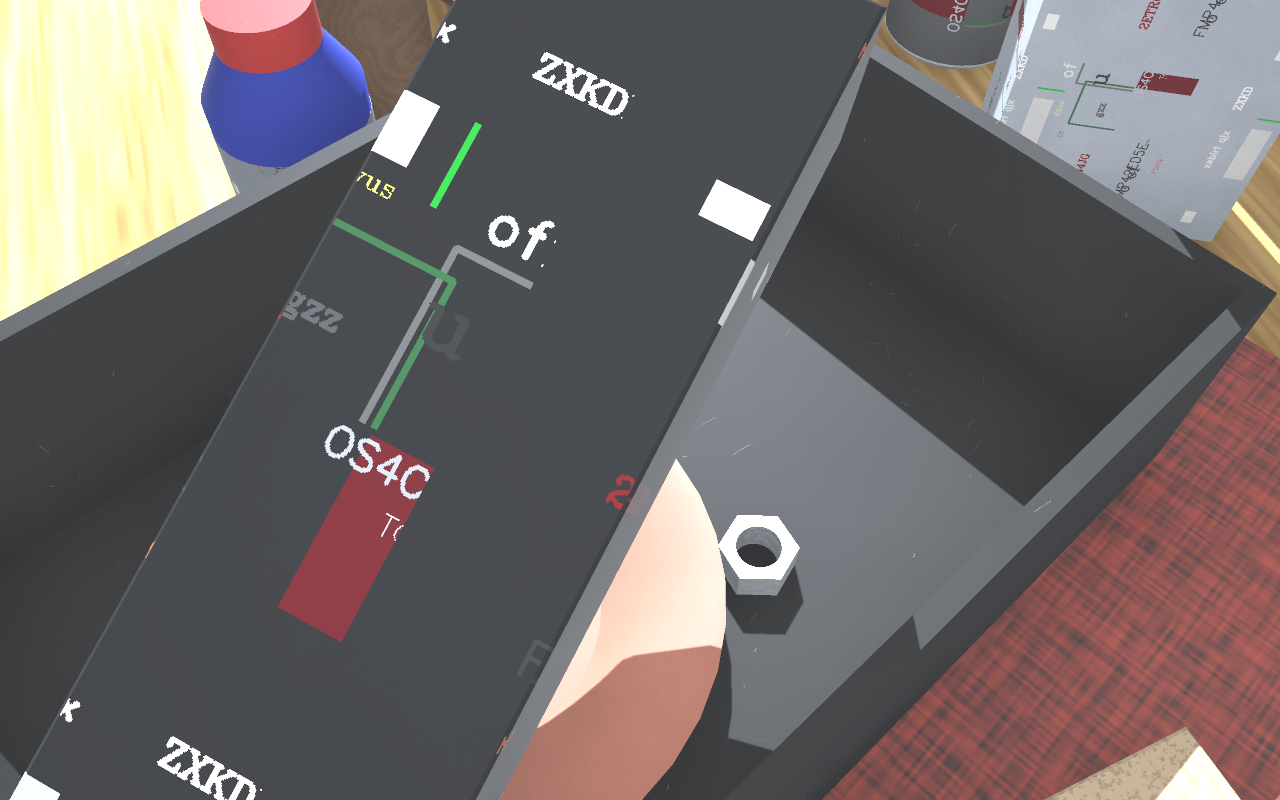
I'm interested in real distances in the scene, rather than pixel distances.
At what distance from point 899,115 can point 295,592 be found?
0.229 meters

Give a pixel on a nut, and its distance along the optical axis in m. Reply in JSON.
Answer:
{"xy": [766, 537], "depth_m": 0.307}

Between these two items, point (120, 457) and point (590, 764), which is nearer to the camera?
point (590, 764)

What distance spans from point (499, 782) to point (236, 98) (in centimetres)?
20.2

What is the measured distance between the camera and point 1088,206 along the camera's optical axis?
11.59 inches

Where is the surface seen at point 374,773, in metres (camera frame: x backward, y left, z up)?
(-0.180, 0.043, -0.061)

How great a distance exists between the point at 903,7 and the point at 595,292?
11.80 inches

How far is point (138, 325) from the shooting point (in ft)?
0.932

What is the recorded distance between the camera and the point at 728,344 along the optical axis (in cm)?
22.8

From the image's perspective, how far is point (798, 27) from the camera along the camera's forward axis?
19.1 cm

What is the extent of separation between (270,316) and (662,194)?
0.168 metres

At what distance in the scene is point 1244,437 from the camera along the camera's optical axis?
0.338 meters

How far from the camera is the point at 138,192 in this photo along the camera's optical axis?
15.54 inches

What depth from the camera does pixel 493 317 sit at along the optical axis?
0.188 metres

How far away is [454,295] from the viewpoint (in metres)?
0.189

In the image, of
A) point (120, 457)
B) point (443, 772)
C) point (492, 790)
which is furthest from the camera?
point (120, 457)

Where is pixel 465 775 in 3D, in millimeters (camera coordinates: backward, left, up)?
(-179, 28, -61)

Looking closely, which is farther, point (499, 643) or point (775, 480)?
point (775, 480)
